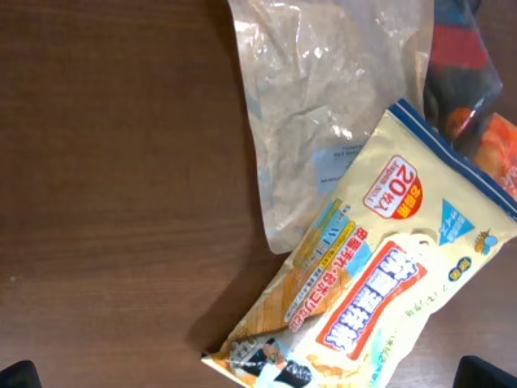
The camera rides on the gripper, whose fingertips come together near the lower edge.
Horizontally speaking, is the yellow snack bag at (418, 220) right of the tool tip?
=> Yes
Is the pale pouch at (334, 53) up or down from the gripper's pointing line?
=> Up
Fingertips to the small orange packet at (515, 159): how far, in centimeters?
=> 30.7 cm
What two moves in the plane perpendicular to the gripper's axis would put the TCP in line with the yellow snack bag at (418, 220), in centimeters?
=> 11.0 cm right, then 4.1 cm down
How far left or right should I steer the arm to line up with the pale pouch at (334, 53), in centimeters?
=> 5.8 cm right
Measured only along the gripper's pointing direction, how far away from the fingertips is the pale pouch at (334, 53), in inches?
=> 9.5 in
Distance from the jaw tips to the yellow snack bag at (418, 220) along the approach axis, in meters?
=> 0.180 m
